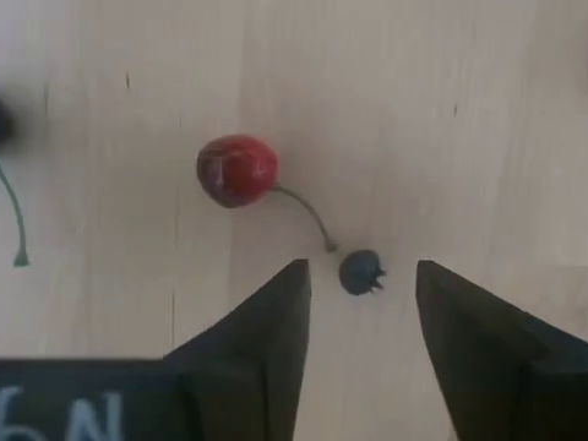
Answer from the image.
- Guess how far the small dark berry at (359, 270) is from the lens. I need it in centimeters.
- 13.9 centimetres
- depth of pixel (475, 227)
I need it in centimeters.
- 14.1 centimetres
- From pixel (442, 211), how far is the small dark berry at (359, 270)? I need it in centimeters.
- 3.6 centimetres
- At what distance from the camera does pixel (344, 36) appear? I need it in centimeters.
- 12.5 centimetres
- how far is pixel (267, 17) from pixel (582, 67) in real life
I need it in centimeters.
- 10.9 centimetres
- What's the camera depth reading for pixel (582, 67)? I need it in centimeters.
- 13.0 centimetres
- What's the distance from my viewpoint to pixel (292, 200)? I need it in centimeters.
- 13.5 centimetres
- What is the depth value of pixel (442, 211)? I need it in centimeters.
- 13.9 centimetres
